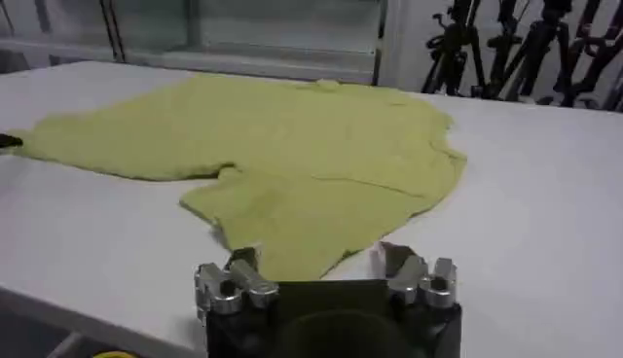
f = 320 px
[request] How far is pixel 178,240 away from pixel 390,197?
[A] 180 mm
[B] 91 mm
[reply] [A]
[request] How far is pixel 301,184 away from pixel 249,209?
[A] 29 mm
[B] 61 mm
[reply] [B]
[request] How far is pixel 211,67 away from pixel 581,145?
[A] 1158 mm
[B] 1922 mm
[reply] [A]
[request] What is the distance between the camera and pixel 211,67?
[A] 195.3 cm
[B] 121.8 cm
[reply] [B]
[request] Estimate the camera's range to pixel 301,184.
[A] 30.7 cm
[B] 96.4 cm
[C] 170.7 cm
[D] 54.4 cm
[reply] [A]
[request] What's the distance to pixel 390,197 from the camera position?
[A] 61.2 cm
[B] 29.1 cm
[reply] [B]
